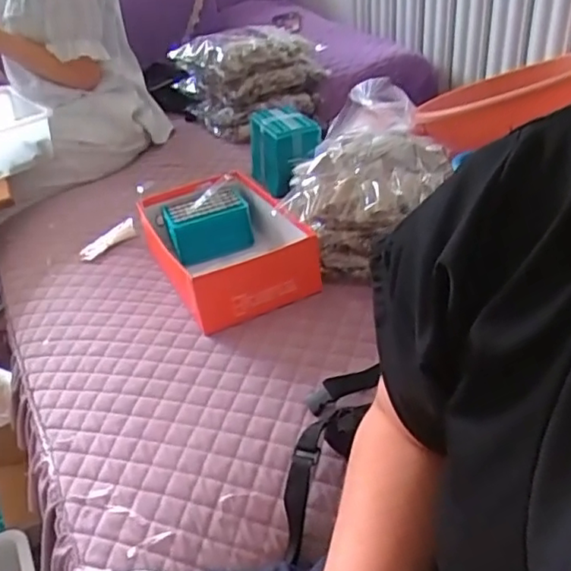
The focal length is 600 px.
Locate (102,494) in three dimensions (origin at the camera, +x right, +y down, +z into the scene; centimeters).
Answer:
(-20.8, 23.9, 68.9)

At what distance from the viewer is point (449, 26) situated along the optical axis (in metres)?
1.620

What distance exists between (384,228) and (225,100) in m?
0.761

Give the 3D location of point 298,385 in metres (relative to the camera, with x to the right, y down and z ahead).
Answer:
(0.016, 0.128, 0.775)

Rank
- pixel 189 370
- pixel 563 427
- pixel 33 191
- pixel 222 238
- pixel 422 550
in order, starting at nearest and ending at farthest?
1. pixel 563 427
2. pixel 422 550
3. pixel 189 370
4. pixel 222 238
5. pixel 33 191

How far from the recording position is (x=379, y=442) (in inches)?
17.50

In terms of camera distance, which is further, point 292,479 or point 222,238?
point 222,238

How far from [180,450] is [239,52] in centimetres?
107.6

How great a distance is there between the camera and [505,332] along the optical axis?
0.840ft

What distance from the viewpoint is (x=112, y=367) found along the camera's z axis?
84.6 cm

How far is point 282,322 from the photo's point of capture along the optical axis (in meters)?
0.877

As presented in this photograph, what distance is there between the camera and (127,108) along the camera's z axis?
144.4 cm

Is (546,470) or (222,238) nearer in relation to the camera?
(546,470)

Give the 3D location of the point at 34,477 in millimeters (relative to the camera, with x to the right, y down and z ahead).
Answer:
(-332, 255, 799)

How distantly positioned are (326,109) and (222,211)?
60.2 cm

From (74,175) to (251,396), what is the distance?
88.8 centimetres

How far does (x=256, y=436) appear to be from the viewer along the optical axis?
71.6 cm

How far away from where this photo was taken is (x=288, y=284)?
894mm

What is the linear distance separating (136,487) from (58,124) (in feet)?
3.297

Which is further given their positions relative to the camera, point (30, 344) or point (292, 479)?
point (30, 344)

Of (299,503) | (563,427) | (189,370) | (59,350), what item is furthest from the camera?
(59,350)

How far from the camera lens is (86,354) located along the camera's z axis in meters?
0.878

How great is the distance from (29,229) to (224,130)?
20.55 inches
